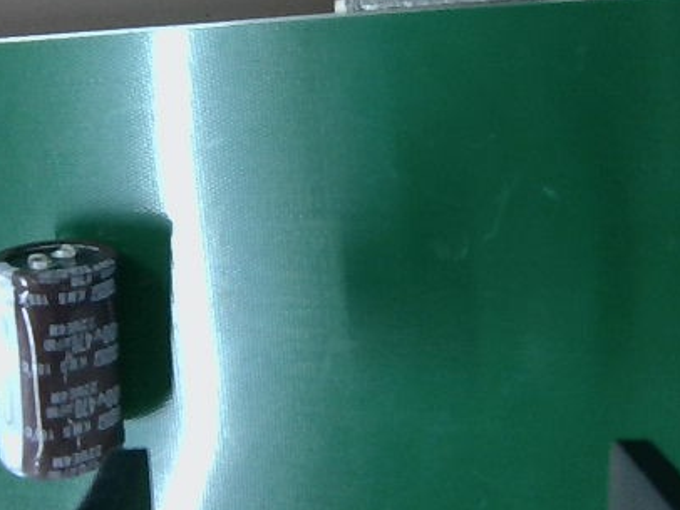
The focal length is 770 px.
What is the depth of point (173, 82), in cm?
19.0
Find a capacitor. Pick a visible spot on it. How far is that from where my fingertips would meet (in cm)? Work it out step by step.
Where the fingertips would meet: at (375, 462), depth ≈ 16.0 cm
Capacitor: at (51, 310), depth ≈ 18.5 cm
Ahead = object depth - fingertip depth = 18.5 - 16.0 = 2.5 cm
Right of the fingertips ≈ -7.6 cm
Down from the fingertips ≈ -2.7 cm
Straight-line distance = sqrt(ahead^2 + right^2 + down^2) = sqrt(2.5^2 + (-7.6)^2 + (-2.7)^2) = 8.4 cm
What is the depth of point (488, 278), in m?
0.178
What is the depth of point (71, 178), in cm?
20.2
